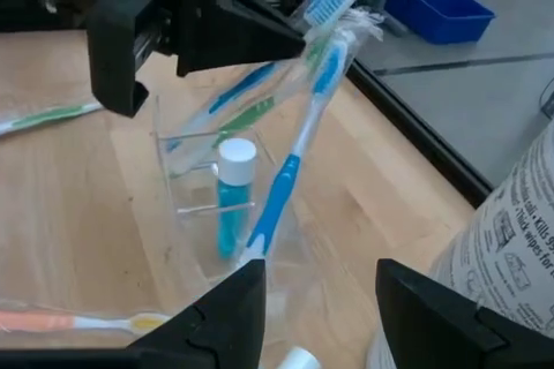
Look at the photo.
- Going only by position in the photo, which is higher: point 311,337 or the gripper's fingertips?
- The gripper's fingertips.
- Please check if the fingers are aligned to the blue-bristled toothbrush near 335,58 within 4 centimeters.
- Nope.
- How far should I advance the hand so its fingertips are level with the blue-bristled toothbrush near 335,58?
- 15 centimeters.
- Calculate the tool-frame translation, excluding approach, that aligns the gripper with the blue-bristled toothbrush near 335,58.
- Right: 2 centimeters / up: 6 centimeters.
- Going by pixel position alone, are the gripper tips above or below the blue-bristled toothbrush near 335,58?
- Below.
